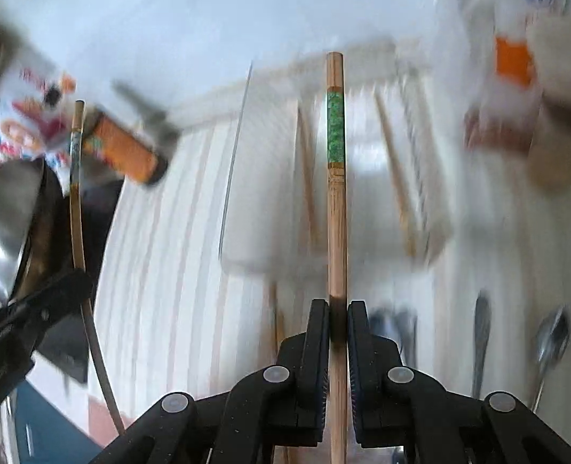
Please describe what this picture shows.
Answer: A black gripper is positioned in front of a thin wooden stick above a pale surface, on which a white tray and some metal utensils can be seen.
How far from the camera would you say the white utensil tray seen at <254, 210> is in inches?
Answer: 12.6 inches
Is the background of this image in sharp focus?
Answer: No, it is blurry.
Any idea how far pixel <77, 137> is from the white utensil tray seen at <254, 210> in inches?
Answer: 7.4 inches
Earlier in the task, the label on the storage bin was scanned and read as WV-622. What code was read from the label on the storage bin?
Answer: The code read from the storage bin label was WV-622.
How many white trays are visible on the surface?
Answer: One.
